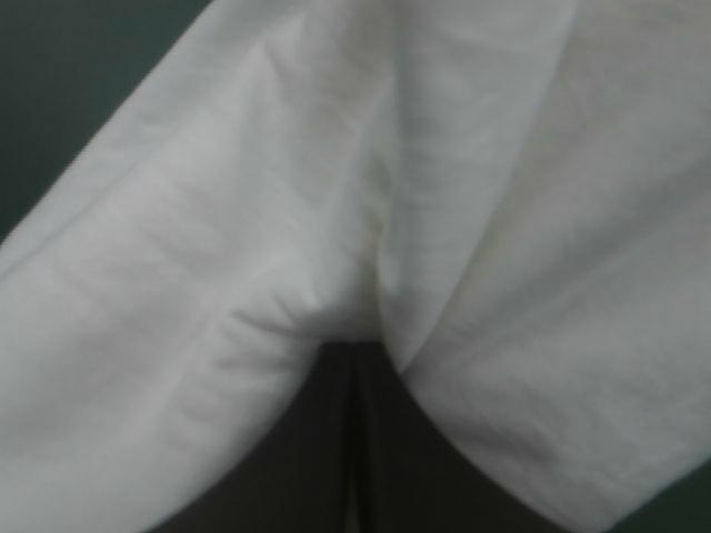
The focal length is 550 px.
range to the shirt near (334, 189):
12 cm
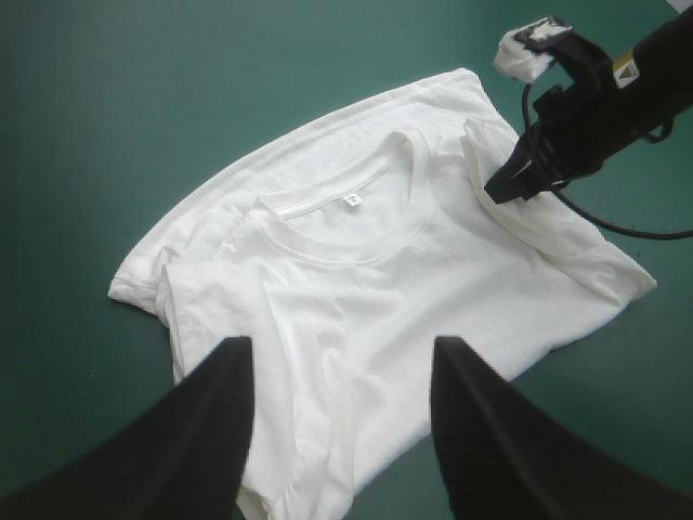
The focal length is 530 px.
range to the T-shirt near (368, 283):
48 cm
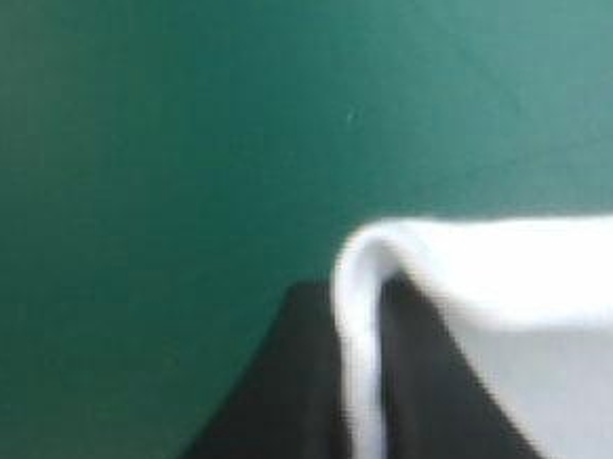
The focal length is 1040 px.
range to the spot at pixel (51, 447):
28 cm
